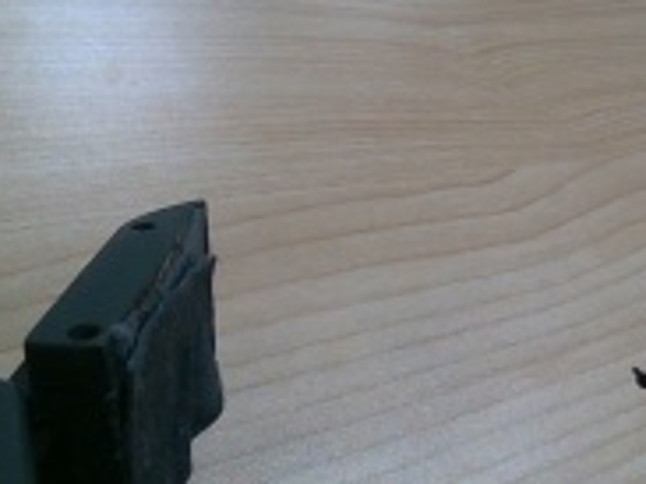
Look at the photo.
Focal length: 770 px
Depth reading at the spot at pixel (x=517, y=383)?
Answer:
14.9 cm
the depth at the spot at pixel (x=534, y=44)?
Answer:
24.5 cm
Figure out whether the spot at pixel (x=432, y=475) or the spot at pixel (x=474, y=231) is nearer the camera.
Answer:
the spot at pixel (x=432, y=475)
